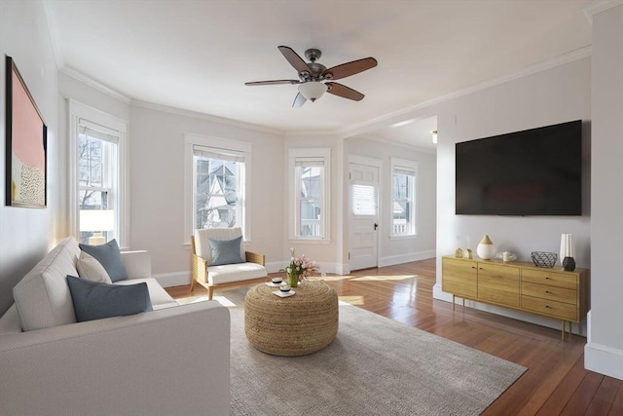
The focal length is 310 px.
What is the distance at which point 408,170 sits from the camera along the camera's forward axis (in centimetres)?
695

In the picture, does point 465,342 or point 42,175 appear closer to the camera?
point 42,175

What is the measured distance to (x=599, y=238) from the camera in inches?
88.5

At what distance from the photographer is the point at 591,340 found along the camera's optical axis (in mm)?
2297

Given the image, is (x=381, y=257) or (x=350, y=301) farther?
(x=381, y=257)

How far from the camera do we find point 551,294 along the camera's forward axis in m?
2.78

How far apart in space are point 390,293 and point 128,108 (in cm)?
445

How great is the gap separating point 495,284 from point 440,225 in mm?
1069

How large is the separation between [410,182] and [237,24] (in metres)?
5.49

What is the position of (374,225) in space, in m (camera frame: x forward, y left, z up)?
(6.23, -1.27, -0.36)

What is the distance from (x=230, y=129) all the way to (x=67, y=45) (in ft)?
8.29

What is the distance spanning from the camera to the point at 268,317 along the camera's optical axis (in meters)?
2.43

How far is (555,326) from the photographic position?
3.02 m

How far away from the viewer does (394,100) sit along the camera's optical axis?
165 inches

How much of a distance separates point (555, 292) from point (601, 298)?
52 cm

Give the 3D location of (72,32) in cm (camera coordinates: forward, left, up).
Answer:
(262, 204, 149)

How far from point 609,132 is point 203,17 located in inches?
123

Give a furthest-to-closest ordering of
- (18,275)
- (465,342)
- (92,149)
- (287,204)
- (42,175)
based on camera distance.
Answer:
1. (287,204)
2. (92,149)
3. (465,342)
4. (42,175)
5. (18,275)

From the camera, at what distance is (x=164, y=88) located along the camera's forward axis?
3.82 m

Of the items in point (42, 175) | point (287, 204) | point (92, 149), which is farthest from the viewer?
point (287, 204)

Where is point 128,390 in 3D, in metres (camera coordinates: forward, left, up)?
(1.28, 0.77, -0.76)

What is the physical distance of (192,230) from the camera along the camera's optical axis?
4.79 meters
